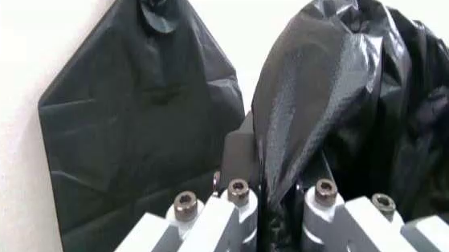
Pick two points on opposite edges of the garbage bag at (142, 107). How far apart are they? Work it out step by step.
Actual size ~ 29.8 cm
Opposite edges: (41, 125), (239, 90)
Apparent size = sqrt((239 - 41)**2 + (125 - 90)**2) = 201 px
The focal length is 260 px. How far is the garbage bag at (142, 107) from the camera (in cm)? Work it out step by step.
Depth = focal length * actual size / apparent size = 260 * 29.8 / 201 = 38.5 cm
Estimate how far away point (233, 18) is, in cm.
48.0
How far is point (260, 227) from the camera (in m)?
0.10
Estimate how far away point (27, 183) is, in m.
0.32
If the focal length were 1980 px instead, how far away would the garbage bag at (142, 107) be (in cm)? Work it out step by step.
Depth = focal length * actual size / apparent size = 1980 * 29.8 / 201 = 293.6 cm
